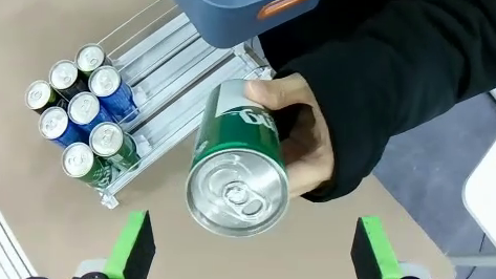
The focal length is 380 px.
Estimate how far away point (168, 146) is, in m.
0.658
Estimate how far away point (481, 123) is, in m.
1.672
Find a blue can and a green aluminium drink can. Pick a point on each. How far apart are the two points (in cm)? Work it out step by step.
Blue can: at (111, 89), depth ≈ 55.0 cm
Green aluminium drink can: at (237, 181), depth ≈ 21.0 cm
Offset in the image plane ≈ 21.5 cm
Depth offset = 55.0 - 21.0 = 34.0 cm
Straight-line distance = √(offset in the image plane² + depth offset²) = √(21.5² + 34.0²) = 40.2 cm
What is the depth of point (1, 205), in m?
0.618
